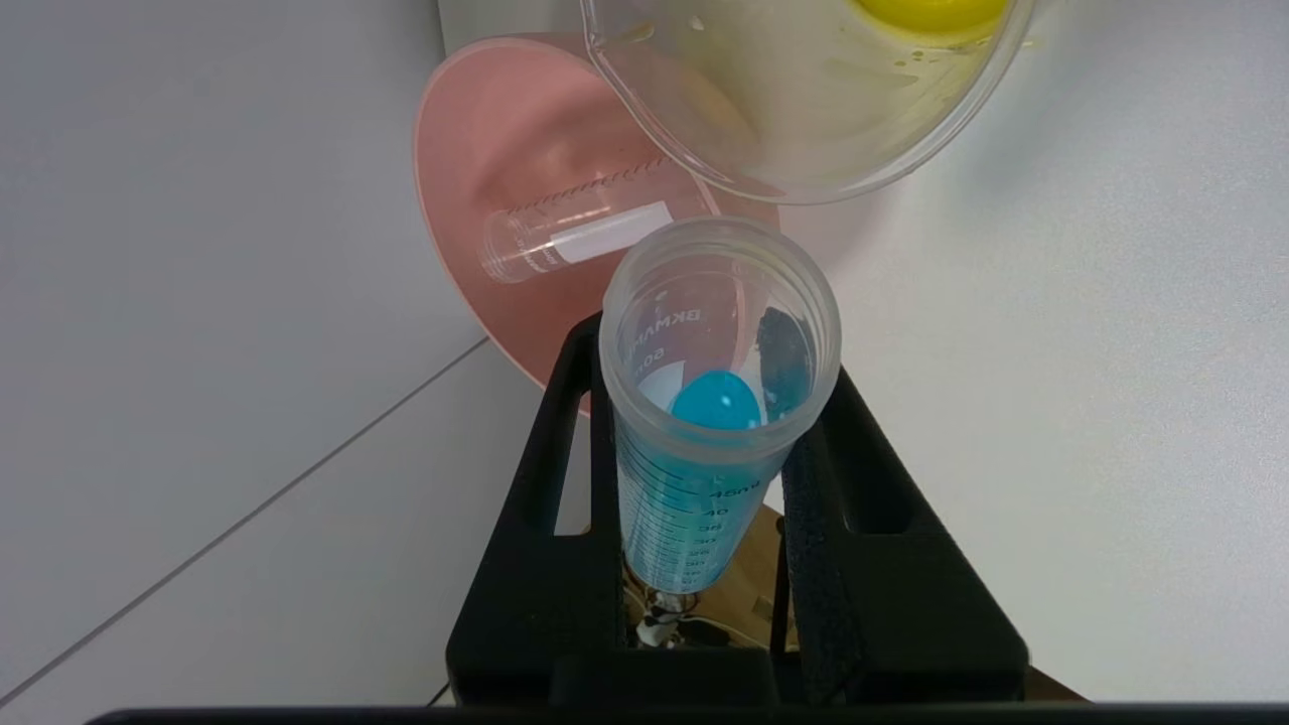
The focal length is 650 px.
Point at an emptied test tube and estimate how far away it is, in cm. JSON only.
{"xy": [597, 218], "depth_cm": 24.0}
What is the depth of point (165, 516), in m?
0.295
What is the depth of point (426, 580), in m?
0.511
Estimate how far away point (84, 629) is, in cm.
28.6
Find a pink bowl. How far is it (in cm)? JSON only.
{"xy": [526, 124], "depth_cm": 25.4}
